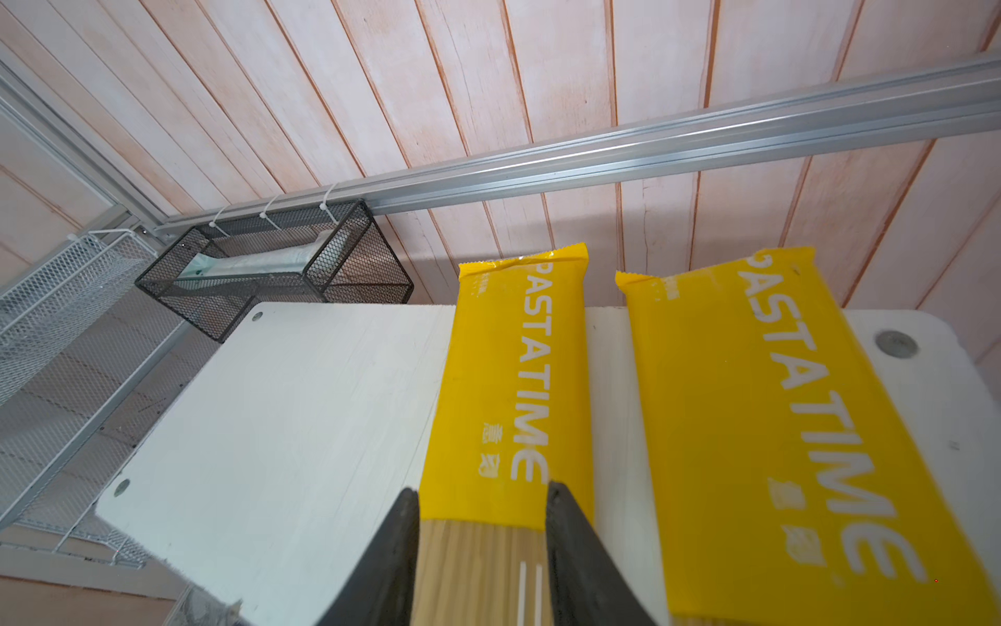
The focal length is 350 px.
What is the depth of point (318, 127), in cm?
38.9
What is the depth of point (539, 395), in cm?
16.8
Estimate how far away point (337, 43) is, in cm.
32.0
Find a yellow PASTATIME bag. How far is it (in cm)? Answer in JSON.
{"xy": [512, 418], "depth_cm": 16.4}
